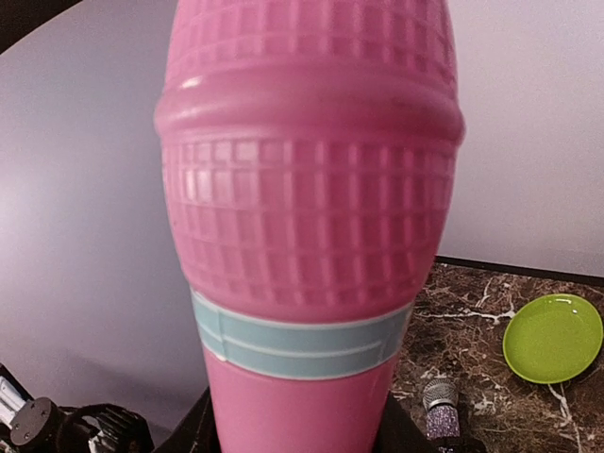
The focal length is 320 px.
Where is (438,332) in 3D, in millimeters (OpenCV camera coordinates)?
(248, 180, 497)

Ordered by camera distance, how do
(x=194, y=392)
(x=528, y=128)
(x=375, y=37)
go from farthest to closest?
(x=194, y=392) → (x=528, y=128) → (x=375, y=37)

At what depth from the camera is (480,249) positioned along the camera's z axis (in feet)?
1.86

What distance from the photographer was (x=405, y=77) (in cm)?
4.6

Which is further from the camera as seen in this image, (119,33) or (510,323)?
(119,33)

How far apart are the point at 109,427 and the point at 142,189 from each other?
50.0 cm

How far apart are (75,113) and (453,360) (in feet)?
2.63

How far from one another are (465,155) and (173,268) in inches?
22.43

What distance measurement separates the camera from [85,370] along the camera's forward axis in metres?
0.52

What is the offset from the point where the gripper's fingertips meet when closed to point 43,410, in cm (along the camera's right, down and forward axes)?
(-20.6, 9.8, 8.8)

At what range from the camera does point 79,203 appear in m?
0.52

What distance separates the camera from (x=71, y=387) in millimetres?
506

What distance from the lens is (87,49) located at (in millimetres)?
503

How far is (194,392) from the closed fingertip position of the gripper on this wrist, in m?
0.65

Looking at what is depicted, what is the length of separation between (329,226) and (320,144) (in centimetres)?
1.2

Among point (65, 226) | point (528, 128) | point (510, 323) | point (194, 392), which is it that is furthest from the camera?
point (194, 392)

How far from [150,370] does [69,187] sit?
401 millimetres

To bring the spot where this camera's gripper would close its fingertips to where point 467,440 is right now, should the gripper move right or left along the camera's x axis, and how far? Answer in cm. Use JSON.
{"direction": "right", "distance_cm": 17.9}

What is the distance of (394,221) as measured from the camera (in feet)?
0.16

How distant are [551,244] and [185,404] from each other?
77.6 cm

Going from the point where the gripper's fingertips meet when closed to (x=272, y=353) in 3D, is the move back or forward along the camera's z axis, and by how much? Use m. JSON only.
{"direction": "back", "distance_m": 0.041}

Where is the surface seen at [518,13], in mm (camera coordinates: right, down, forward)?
(258, -245, 251)

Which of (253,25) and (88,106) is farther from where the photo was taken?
(88,106)

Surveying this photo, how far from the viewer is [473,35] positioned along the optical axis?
1.045ft

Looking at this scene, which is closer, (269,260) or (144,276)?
(269,260)

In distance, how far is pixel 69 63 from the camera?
0.49 meters

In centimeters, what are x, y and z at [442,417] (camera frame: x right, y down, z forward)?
(18.0, 23.0, 31.6)
